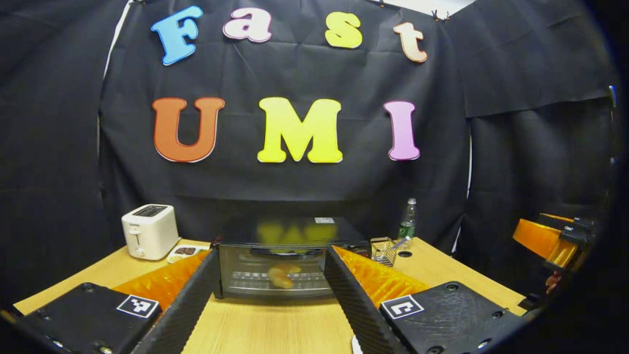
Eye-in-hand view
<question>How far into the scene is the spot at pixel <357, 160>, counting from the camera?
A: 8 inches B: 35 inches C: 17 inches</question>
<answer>B</answer>
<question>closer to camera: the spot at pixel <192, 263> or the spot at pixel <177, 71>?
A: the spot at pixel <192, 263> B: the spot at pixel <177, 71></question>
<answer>A</answer>
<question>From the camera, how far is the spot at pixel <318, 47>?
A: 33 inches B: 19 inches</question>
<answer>A</answer>
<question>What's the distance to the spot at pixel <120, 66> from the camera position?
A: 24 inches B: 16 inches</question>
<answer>A</answer>
